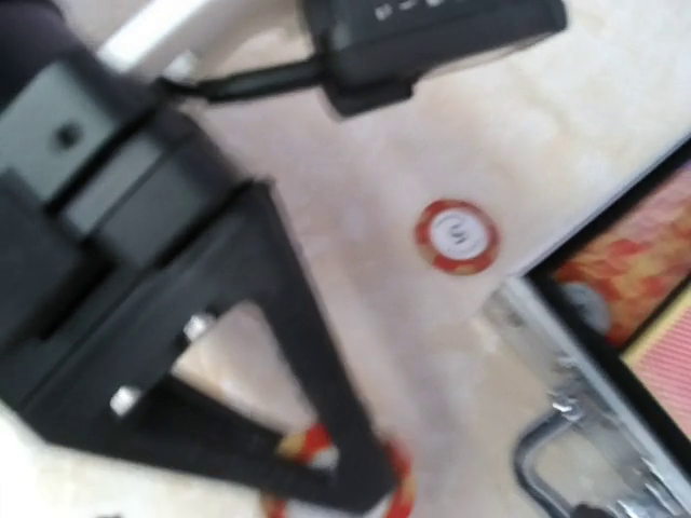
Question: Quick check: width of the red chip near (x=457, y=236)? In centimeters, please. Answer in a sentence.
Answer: The span of the red chip near (x=457, y=236) from edge to edge is 3.9 centimeters.

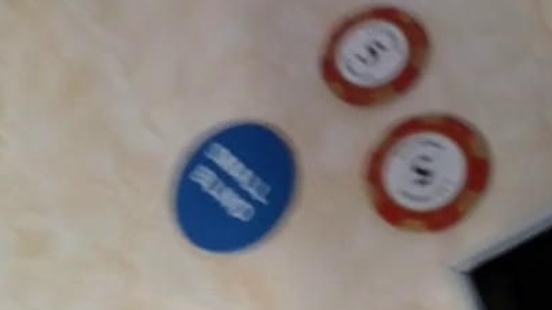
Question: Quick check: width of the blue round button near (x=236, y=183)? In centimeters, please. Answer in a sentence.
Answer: The span of the blue round button near (x=236, y=183) from edge to edge is 4.9 centimeters.

